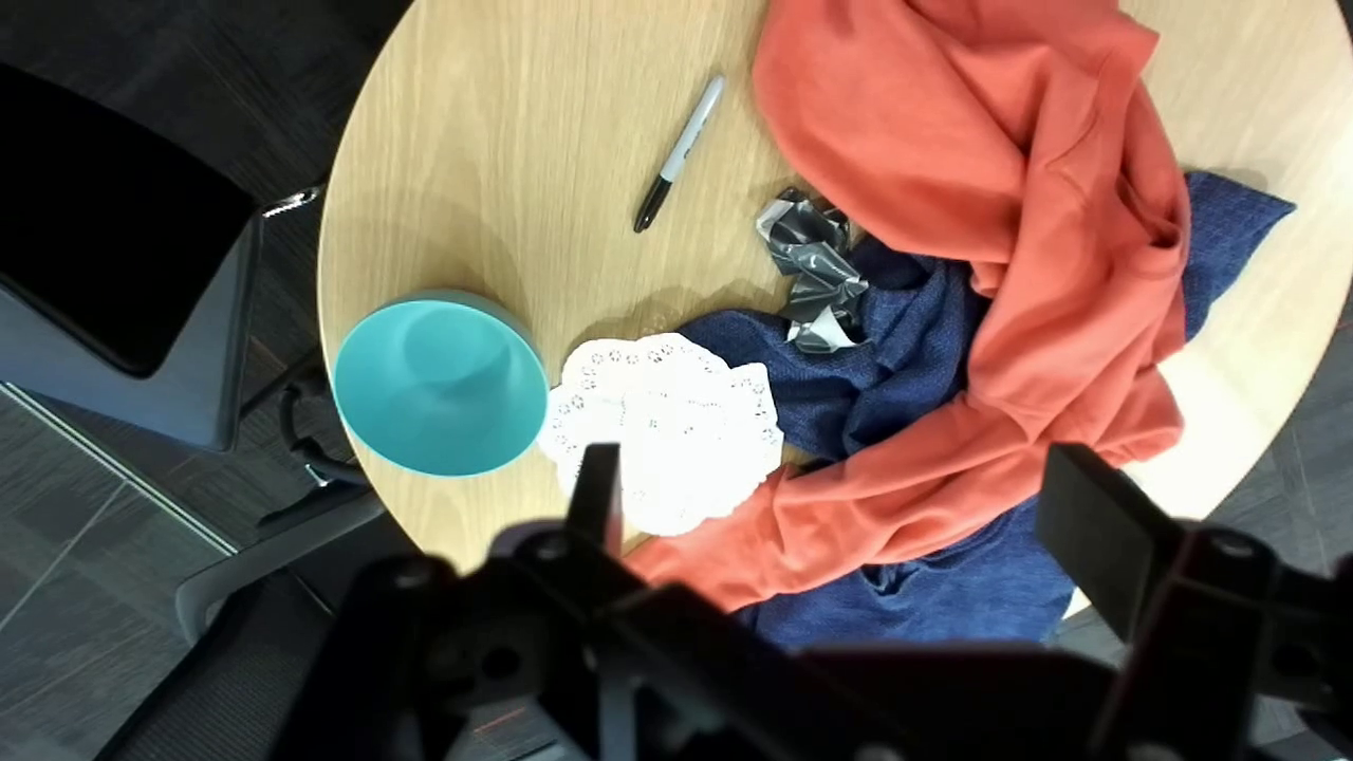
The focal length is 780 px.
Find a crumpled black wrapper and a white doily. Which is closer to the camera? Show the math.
Crumpled black wrapper: pixel (814, 271), depth: about 62.0 cm
White doily: pixel (677, 434), depth: about 70.2 cm
Depths: 62.0 < 70.2
Closer: crumpled black wrapper
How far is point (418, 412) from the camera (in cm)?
65.1
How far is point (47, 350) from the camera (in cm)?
88.2
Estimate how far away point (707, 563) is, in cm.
75.7
